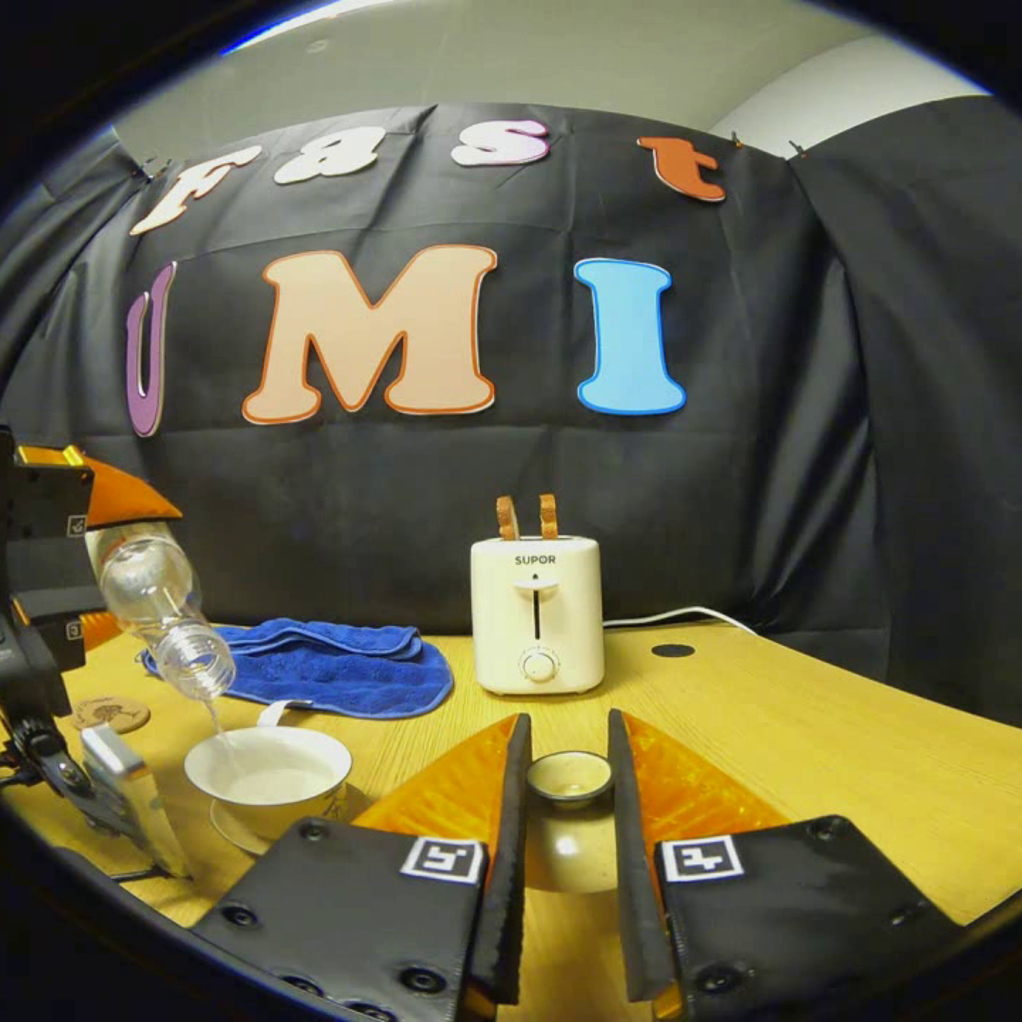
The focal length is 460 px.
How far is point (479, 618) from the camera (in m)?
0.441
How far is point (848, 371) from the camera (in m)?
0.650
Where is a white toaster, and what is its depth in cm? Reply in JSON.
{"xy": [534, 577], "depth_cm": 42.6}
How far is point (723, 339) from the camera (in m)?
0.670
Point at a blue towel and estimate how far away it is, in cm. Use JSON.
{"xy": [364, 672], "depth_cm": 42.6}
